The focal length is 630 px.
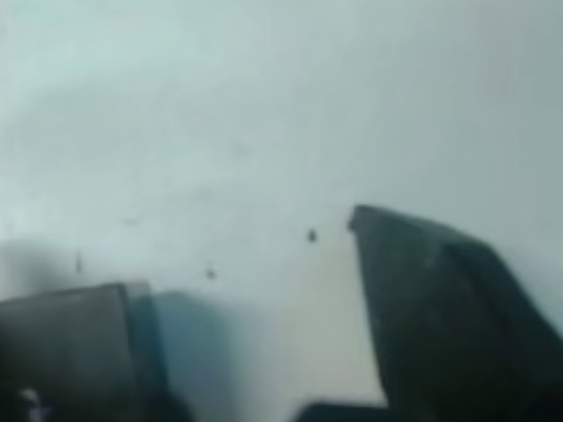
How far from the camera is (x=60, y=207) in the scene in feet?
0.396

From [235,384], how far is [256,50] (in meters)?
0.063

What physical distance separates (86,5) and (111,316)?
0.067 meters

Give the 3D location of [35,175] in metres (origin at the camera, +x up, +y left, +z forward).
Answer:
(0.008, 0.049, 0.122)

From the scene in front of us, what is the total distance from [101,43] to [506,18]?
0.072 m

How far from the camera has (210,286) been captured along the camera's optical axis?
0.384ft

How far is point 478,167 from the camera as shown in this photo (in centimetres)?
12.1

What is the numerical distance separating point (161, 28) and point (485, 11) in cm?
5.7

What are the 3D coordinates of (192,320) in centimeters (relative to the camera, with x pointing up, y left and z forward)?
(-2.0, 1.6, 11.6)

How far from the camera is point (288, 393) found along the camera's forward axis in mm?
114

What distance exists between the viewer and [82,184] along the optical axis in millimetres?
121

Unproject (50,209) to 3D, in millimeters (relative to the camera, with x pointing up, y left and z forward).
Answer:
(1, 46, 121)

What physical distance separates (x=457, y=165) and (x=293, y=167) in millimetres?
27

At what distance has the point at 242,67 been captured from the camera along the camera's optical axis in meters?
0.124

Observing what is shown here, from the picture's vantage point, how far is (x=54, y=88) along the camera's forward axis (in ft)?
0.406

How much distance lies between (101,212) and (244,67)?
3.8cm

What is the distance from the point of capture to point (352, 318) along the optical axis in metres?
0.116

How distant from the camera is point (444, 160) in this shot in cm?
12.1
